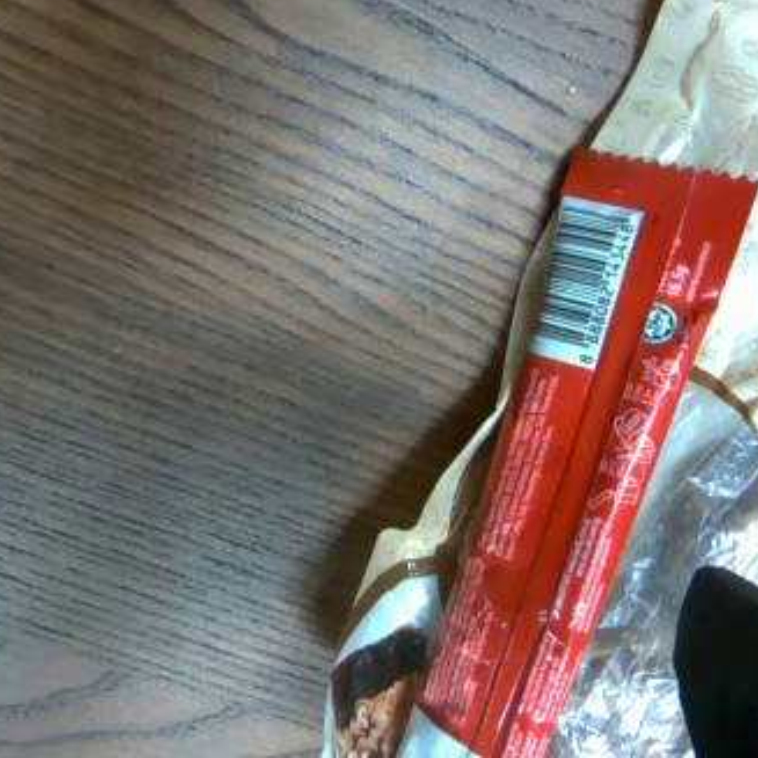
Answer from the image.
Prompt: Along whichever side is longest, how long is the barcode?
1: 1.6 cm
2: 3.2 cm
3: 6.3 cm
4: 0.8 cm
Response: 2

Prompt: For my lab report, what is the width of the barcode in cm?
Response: 1.3 cm

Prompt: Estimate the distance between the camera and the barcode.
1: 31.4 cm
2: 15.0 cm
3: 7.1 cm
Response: 2

